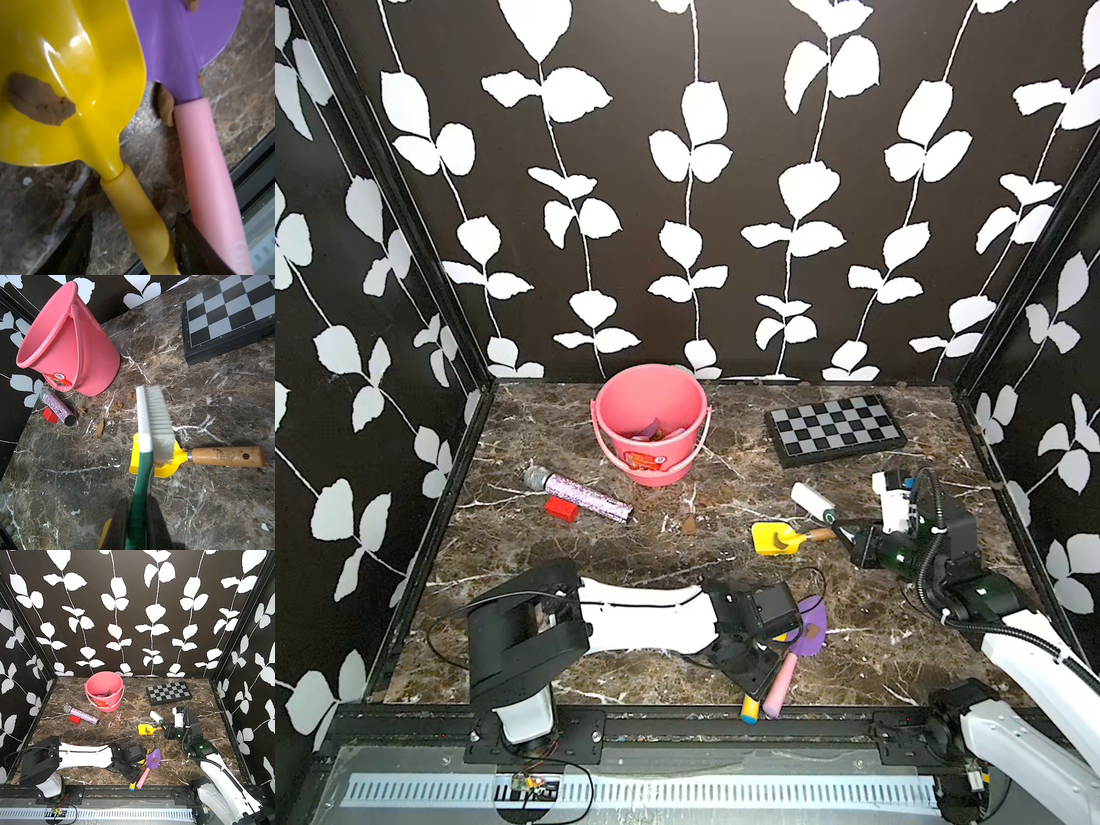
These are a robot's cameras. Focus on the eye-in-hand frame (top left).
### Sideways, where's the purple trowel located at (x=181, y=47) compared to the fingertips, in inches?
0.9 in to the right

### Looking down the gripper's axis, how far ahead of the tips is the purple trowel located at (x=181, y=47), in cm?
2.0 cm

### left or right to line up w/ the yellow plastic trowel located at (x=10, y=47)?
left

